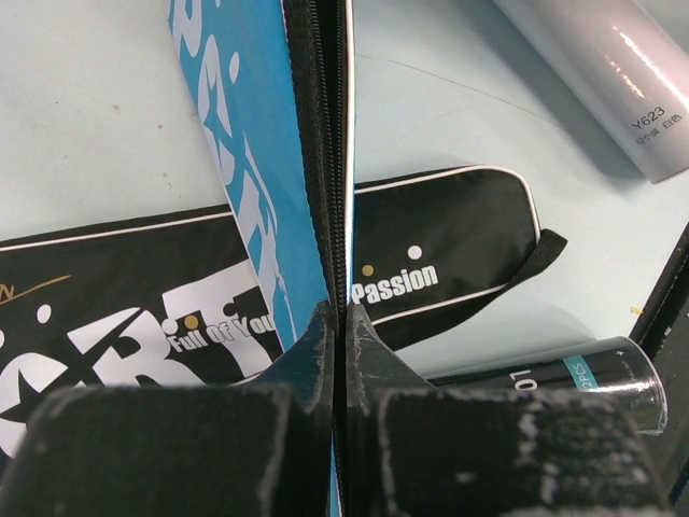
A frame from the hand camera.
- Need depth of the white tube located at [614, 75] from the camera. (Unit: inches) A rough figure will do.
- 12 in
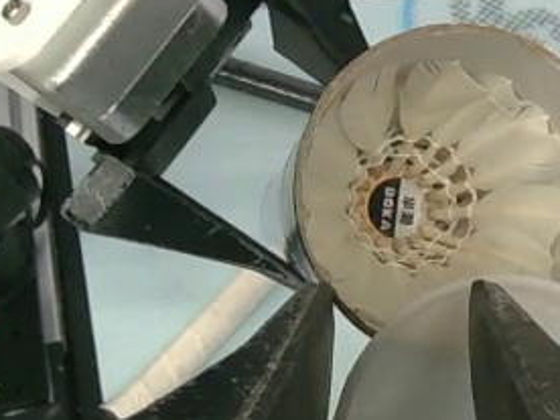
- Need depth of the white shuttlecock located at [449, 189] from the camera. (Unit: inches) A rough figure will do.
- 7 in
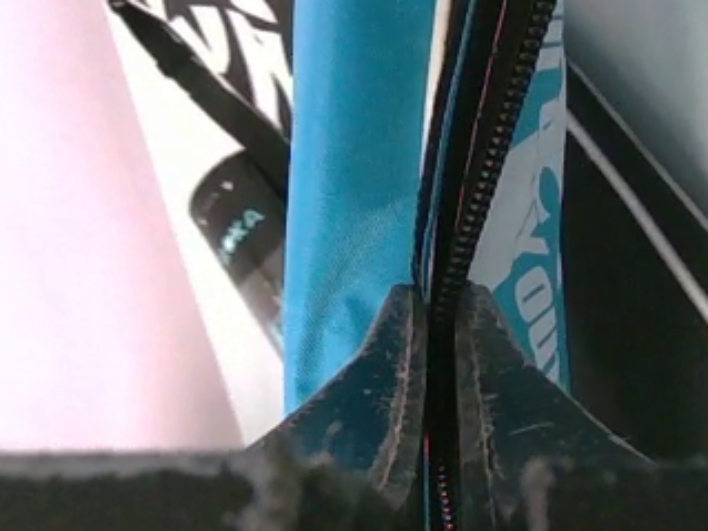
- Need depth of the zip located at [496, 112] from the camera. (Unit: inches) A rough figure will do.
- 5 in
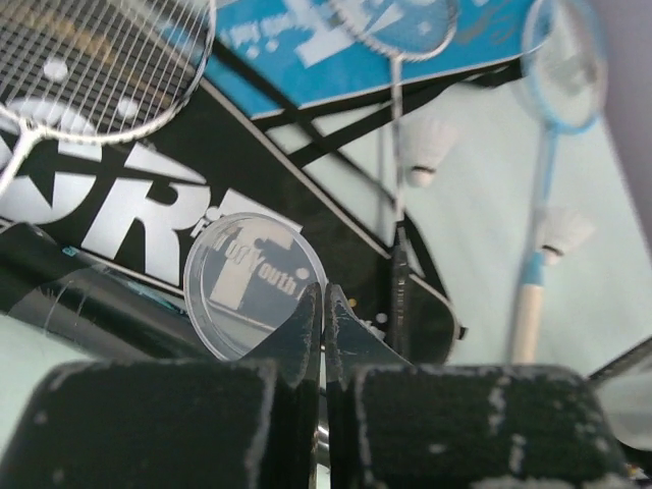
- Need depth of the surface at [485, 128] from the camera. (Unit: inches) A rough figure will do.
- 22 in
